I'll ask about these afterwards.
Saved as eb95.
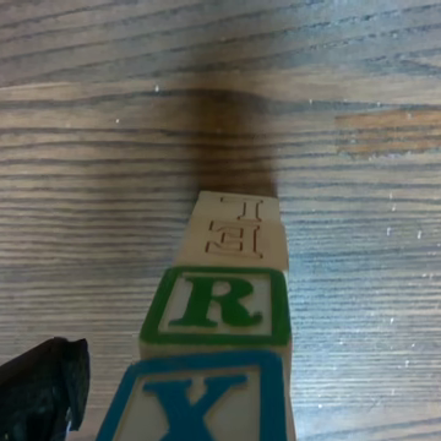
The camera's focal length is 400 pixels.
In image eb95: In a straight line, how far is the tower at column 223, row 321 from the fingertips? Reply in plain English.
Something like 0.020 m.

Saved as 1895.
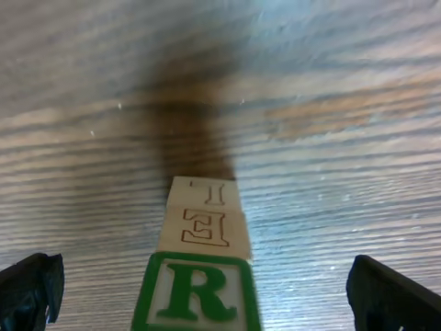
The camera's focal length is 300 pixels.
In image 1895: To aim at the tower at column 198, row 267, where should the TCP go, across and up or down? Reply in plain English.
0.002 m to the right and 0.010 m up should do it.

